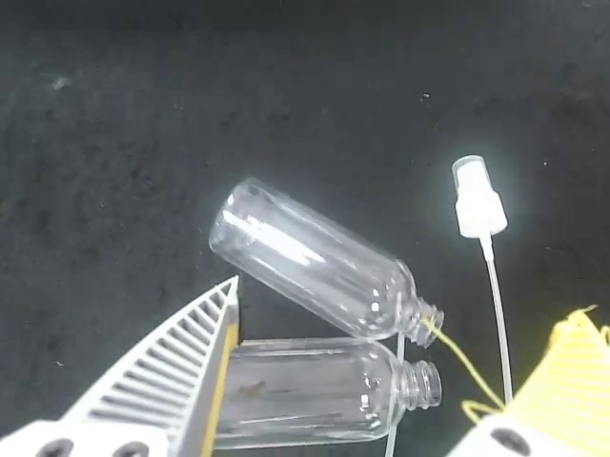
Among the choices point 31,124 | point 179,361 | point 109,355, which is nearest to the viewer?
point 179,361

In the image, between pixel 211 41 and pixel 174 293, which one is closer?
pixel 174 293

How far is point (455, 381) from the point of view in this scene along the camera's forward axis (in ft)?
0.707

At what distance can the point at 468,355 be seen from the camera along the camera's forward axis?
0.723ft

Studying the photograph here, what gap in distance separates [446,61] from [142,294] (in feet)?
0.853

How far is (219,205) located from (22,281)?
11.8cm

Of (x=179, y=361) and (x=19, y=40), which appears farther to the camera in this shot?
(x=19, y=40)

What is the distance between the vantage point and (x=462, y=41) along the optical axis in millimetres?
324

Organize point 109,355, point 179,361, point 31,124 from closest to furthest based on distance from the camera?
point 179,361, point 109,355, point 31,124

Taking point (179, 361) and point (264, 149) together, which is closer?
point (179, 361)

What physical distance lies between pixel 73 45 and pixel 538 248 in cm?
34.9

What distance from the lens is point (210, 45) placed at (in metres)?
0.326

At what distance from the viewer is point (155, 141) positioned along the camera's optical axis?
0.288m

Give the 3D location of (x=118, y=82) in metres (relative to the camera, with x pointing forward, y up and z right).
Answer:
(0.312, 0.101, -0.126)

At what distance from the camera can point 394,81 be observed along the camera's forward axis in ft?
1.005

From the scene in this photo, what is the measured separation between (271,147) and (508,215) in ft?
0.492

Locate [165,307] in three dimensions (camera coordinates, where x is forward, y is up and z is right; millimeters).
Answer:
(235, -46, -70)

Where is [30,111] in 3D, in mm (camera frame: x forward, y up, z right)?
(302, 77, -183)

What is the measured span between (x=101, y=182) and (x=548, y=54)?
1.068 feet

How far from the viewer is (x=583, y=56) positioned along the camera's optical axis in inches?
12.43

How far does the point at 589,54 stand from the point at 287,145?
235 mm

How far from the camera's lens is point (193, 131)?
29.0 centimetres

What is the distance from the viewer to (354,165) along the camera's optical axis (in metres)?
0.273
